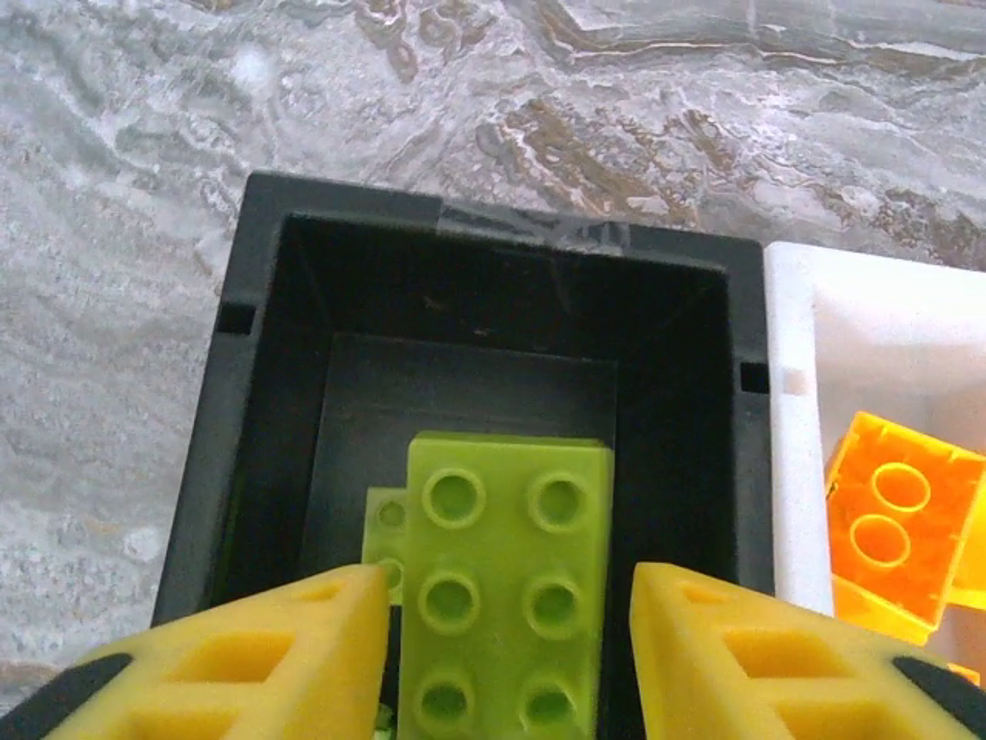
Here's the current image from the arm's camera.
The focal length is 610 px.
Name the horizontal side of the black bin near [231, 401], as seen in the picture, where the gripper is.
right
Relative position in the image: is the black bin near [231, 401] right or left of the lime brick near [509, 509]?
left
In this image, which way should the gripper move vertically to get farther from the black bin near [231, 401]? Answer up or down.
down
